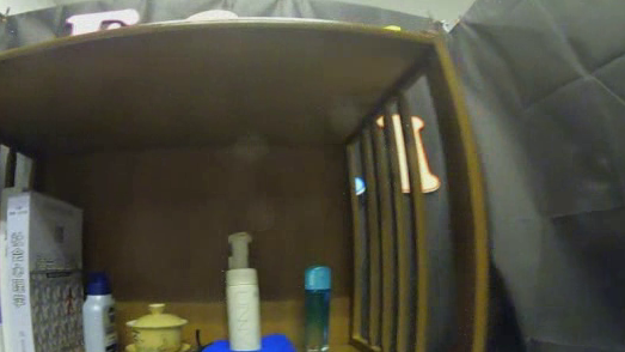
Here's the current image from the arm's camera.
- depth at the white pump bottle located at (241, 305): 58.2 centimeters
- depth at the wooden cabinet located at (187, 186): 71.7 centimeters
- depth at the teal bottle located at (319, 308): 59.1 centimeters
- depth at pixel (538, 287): 90.4 centimeters
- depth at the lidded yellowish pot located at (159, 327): 48.7 centimeters
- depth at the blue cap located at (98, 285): 50.6 centimeters
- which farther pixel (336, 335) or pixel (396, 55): Pixel (336, 335)
